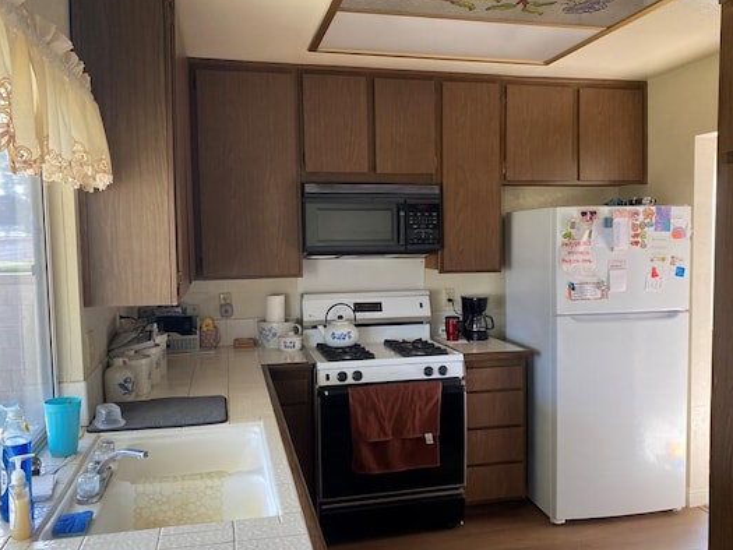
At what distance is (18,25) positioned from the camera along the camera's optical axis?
119cm

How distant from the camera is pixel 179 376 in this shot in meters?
2.76

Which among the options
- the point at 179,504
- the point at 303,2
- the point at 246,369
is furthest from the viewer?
the point at 246,369

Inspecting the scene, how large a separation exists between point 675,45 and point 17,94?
2.76m

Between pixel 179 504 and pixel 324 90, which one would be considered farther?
pixel 324 90

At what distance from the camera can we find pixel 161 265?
82.5 inches

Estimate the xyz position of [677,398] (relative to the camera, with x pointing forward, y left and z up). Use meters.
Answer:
(3.16, -1.60, -0.63)

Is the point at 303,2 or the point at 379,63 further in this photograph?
the point at 379,63

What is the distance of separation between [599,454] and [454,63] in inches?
83.2

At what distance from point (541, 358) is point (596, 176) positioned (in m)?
1.15

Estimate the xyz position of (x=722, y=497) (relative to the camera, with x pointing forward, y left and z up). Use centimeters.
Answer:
(232, -135, -84)

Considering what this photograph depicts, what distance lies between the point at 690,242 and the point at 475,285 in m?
1.19

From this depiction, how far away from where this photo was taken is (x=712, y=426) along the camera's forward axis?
2356mm

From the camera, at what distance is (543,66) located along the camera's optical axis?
3.25m

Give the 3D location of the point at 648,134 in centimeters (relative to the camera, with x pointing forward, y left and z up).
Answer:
(358, -163, 81)

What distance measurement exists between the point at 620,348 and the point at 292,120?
79.4 inches

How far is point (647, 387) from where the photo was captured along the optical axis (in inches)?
123

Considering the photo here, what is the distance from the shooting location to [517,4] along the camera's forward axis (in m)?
2.31

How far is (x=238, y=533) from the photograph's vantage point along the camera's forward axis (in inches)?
48.9

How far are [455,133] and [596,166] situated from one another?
2.85 feet

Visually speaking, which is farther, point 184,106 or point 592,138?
point 592,138

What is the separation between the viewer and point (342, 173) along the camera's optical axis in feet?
10.9

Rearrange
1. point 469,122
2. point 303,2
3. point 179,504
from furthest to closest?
point 469,122, point 303,2, point 179,504
